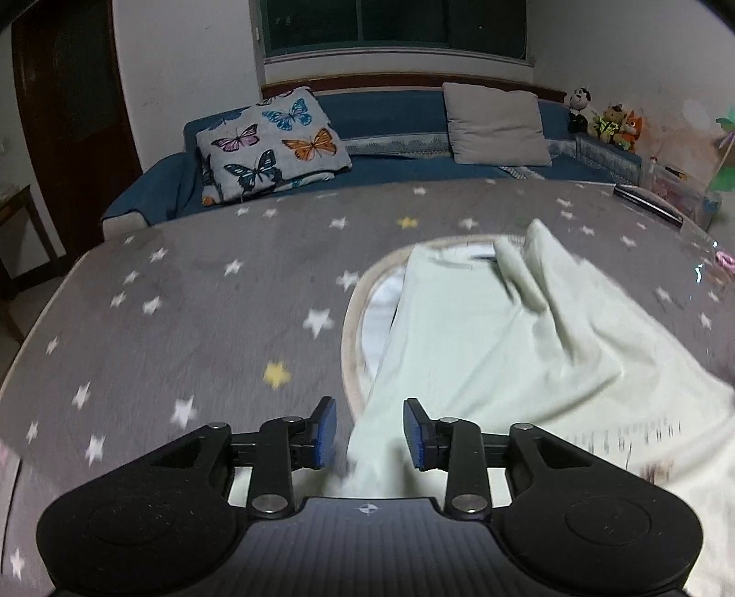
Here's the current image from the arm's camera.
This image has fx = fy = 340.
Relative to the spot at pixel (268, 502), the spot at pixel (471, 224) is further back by 0.34 m.
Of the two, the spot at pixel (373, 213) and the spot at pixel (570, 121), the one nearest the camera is the spot at pixel (373, 213).
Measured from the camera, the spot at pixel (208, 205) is 1.28 m away.
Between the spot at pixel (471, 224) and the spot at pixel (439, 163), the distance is 1.37 m.
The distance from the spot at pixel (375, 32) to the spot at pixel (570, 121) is 1.47 m.
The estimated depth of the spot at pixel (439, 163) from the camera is 1.57 m.
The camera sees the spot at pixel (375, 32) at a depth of 1.78 m.
